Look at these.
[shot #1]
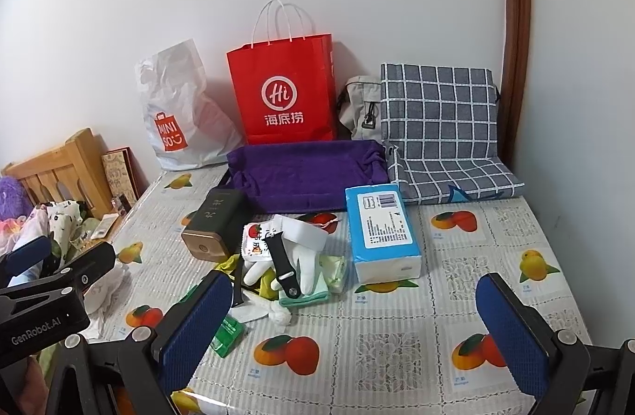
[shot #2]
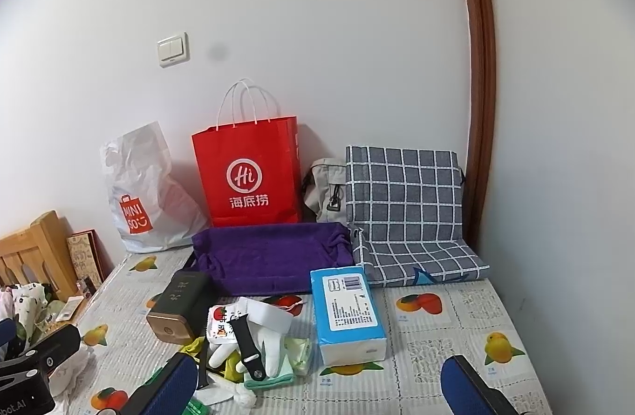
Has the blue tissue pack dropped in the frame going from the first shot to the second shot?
yes

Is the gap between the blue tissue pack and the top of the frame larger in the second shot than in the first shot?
yes

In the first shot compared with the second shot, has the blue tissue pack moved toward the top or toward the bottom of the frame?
toward the top

